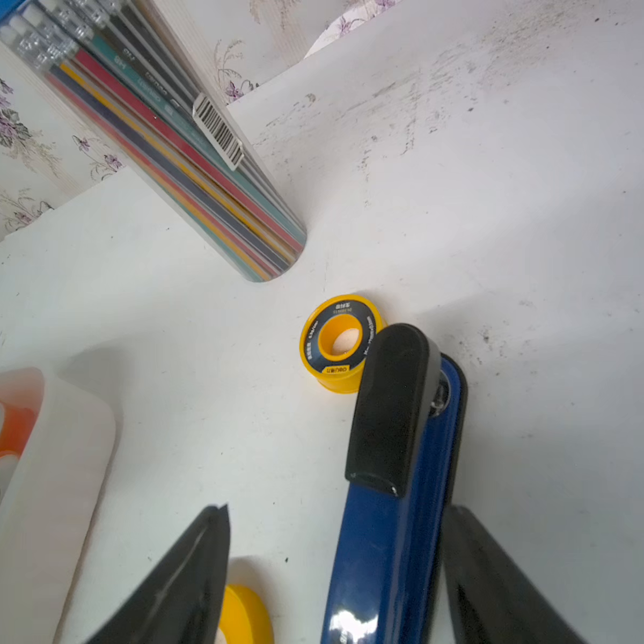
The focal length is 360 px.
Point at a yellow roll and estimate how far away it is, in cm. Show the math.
Position in the image: (343, 325)
Edge pixels: (320, 383), (356, 295)
Apparent size = sqrt((356 - 320)^2 + (383 - 295)^2) = 95 px
Actual size ≈ 5.5 cm
Distance from the camera = focal length * actual size / apparent size = 360 * 5.5 / 95 = 20.8 cm
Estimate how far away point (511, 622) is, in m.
0.06
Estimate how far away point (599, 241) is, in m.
0.19
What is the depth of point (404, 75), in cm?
34.6
